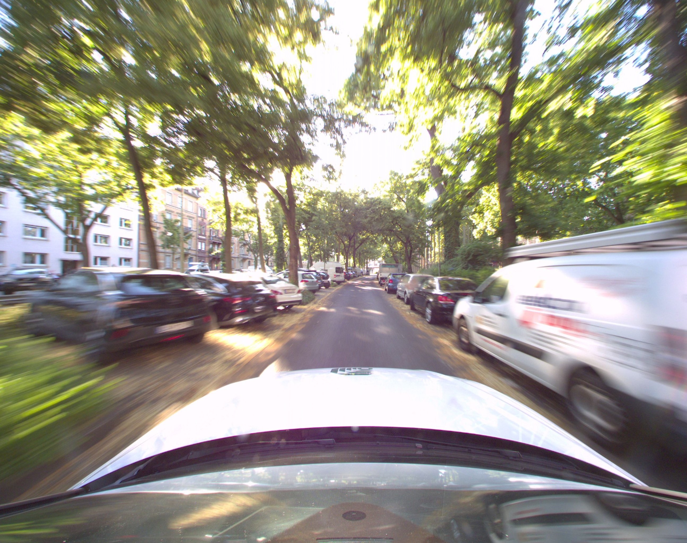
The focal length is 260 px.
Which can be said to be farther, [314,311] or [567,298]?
[314,311]

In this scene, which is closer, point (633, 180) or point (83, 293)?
point (83, 293)

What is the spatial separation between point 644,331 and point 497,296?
2.27 m

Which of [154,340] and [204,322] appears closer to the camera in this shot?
[154,340]

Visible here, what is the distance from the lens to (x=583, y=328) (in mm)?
2491

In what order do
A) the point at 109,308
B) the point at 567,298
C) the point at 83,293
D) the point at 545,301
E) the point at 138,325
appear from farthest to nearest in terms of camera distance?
the point at 83,293 → the point at 138,325 → the point at 109,308 → the point at 545,301 → the point at 567,298

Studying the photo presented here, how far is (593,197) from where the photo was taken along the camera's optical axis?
6127 millimetres

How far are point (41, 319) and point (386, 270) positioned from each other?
24.7 m

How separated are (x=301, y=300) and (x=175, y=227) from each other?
26.5 metres

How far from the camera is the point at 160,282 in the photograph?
15.3 feet

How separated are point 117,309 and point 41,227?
37285 millimetres

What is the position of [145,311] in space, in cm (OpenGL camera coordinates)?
(-331, -67, -419)

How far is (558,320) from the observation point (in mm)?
2782

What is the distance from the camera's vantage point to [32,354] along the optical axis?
254cm

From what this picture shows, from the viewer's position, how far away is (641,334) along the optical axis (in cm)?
202

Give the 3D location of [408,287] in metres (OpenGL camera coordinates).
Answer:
(2.82, -0.78, -12.04)

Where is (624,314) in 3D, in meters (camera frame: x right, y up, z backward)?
(2.34, -0.38, -2.18)

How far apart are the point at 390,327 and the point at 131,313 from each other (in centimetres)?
553

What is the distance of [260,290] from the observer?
6.97 metres

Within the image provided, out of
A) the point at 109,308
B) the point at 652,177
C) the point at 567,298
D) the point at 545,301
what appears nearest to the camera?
the point at 567,298

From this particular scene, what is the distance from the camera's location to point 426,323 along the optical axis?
7.72 meters

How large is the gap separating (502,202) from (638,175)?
5631 mm

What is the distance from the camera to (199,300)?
16.0ft
